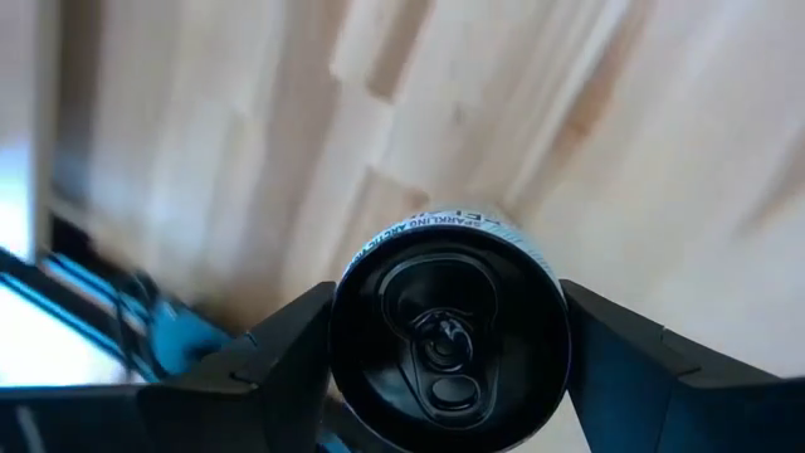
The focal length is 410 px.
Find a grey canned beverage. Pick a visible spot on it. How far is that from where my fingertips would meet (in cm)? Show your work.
Where the fingertips would meet: pixel (443, 301), depth: about 11.0 cm
Grey canned beverage: pixel (450, 331), depth: about 8.7 cm
Ahead = object depth - fingertip depth = 8.7 - 11.0 = -2.3 cm
Right of the fingertips: about 0.0 cm
Down from the fingertips: about 0.3 cm
Total distance = sqrt(ahead^2 + right^2 + down^2) = sqrt((-2.3)^2 + 0.0^2 + 0.3^2) = 2.3 cm
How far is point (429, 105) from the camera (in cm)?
22.9
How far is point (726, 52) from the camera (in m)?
0.18
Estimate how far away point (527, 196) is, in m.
0.23
